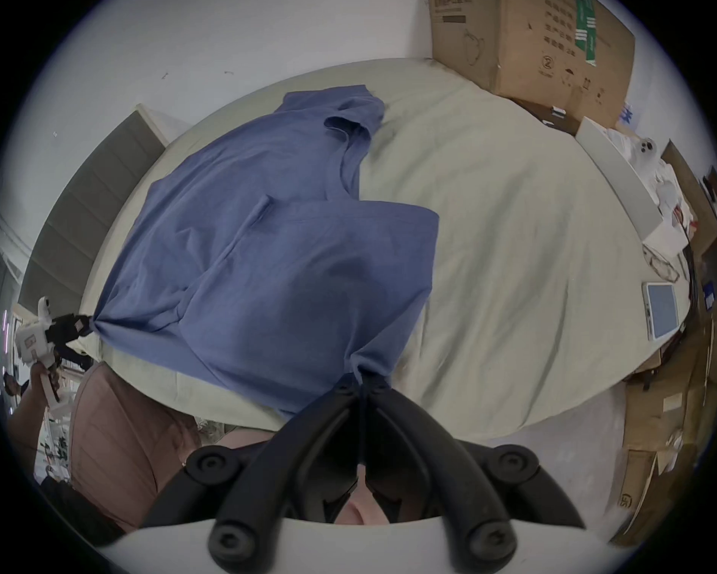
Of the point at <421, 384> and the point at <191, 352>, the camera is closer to the point at <421, 384>.
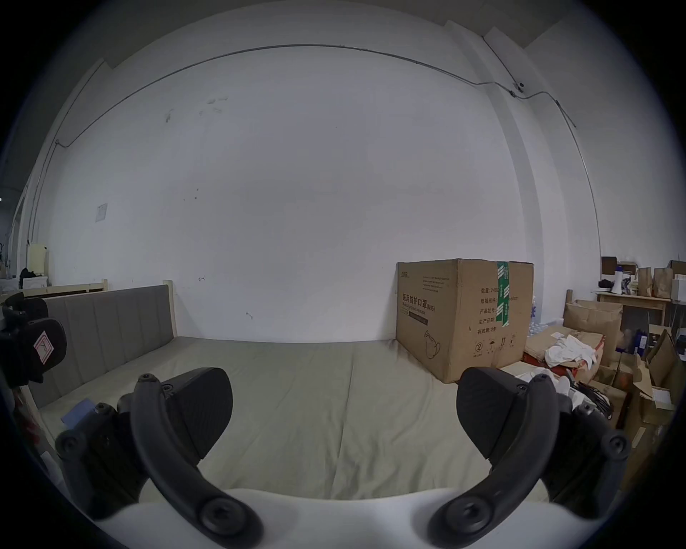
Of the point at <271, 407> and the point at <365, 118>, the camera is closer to the point at <271, 407>.
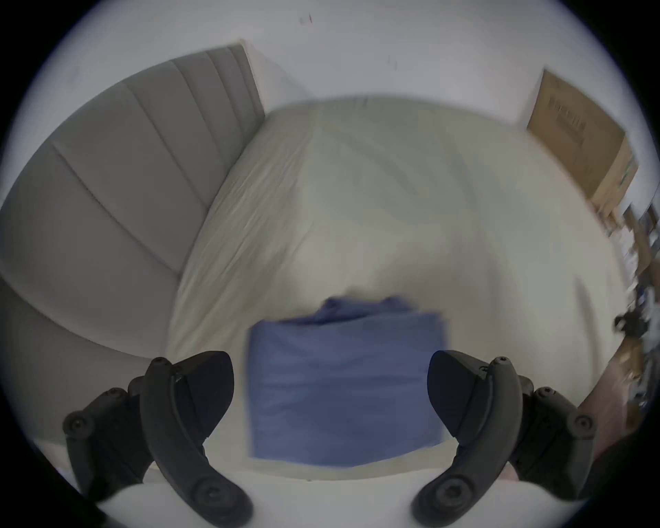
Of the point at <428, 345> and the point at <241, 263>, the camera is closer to the point at <428, 345>.
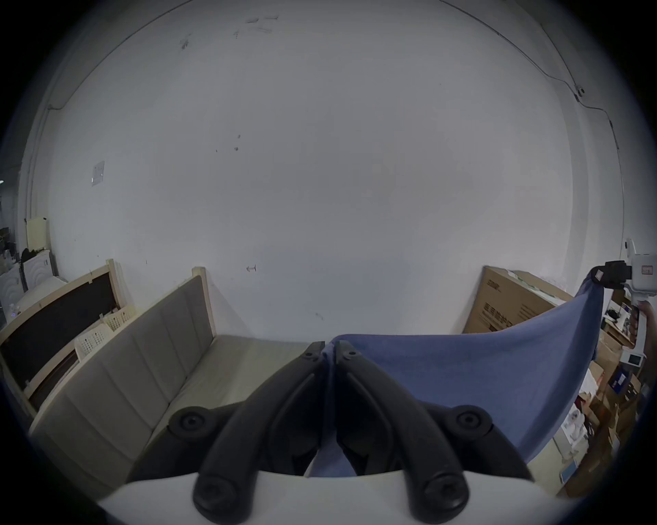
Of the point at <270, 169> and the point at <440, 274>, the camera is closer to the point at <270, 169>.
